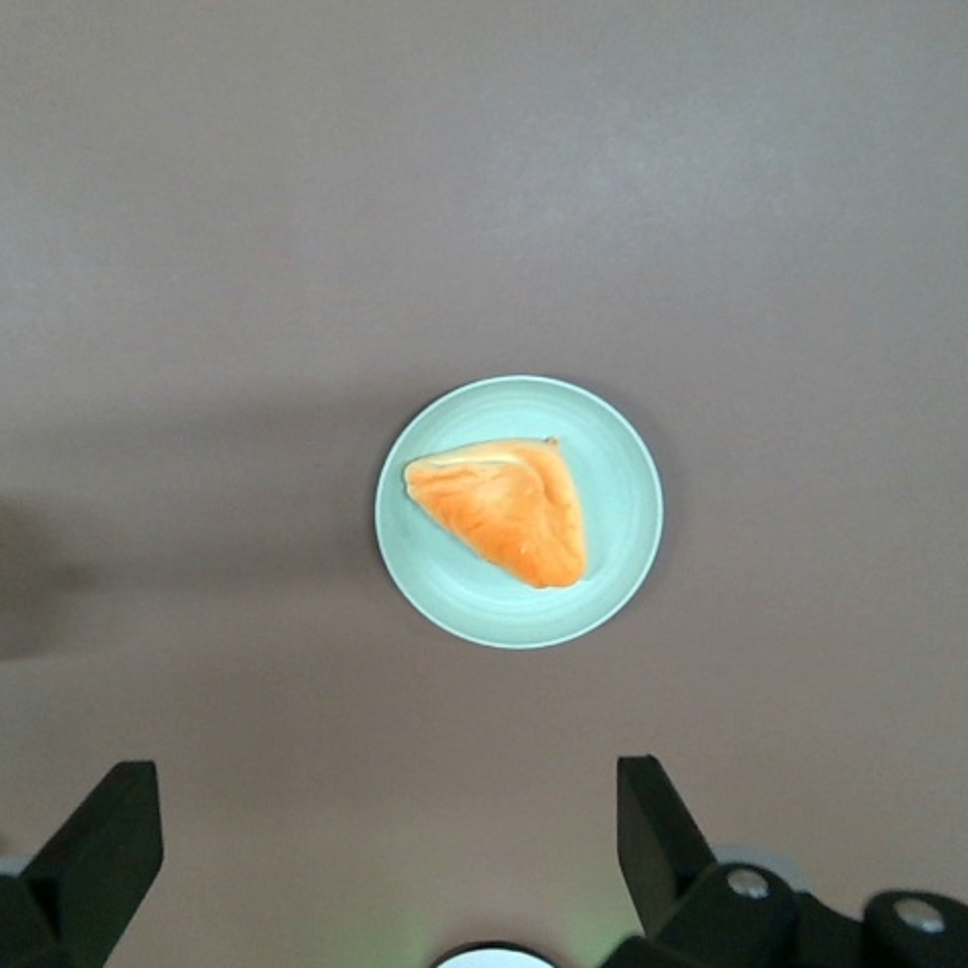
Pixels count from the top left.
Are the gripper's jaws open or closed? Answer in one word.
Open

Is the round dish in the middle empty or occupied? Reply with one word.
Occupied

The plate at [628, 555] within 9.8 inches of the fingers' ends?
No.

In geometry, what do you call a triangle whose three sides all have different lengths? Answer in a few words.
A scalene triangle

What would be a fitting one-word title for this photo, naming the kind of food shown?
Pastry

